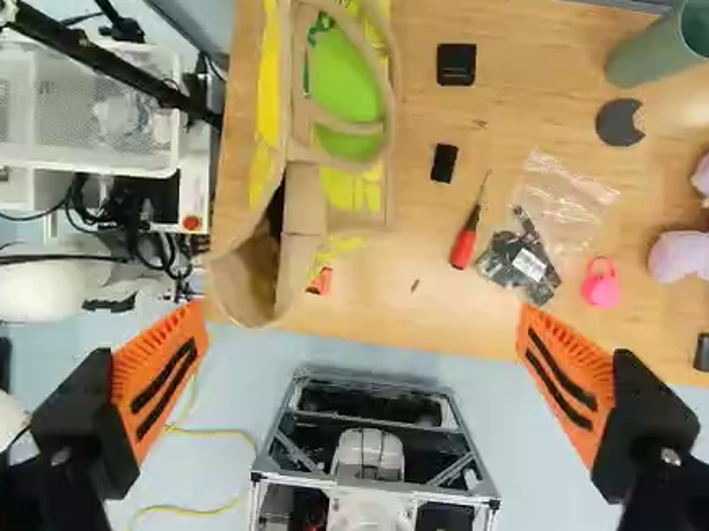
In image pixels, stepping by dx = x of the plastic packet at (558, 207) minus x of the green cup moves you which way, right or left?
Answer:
Left
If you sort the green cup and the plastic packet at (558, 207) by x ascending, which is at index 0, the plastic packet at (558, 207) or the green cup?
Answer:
The plastic packet
